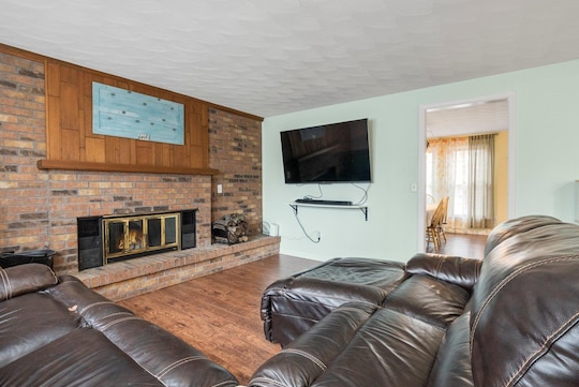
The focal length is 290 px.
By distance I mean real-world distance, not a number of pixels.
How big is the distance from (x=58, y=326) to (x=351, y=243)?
3.47 metres

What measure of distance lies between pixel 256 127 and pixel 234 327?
345cm

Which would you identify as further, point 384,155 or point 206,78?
point 384,155

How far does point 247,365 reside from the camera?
1.79m

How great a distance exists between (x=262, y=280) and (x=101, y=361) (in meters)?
2.44

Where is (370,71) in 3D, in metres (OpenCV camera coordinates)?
(0.85, -1.28, 3.01)

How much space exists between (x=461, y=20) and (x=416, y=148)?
5.44ft

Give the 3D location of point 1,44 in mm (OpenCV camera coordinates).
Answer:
(-2384, -1235, 2450)

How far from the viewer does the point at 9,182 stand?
8.37ft

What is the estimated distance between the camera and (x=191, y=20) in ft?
6.93

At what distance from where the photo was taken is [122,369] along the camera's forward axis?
3.30 feet

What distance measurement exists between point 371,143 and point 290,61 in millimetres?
1688

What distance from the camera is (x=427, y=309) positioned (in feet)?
4.69

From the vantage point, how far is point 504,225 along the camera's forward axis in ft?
5.25

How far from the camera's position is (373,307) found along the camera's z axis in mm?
1490

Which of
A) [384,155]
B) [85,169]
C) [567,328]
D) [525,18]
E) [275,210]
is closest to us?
[567,328]

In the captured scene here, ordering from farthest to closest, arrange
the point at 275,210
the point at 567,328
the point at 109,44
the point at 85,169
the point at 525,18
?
the point at 275,210
the point at 85,169
the point at 109,44
the point at 525,18
the point at 567,328

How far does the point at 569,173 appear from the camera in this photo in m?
2.76

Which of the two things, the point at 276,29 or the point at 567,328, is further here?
the point at 276,29

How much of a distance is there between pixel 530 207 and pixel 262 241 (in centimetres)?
333

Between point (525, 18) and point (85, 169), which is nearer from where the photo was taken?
point (525, 18)

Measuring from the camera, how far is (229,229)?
13.4 ft

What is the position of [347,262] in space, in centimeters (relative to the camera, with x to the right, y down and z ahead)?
(49, 58, 241)
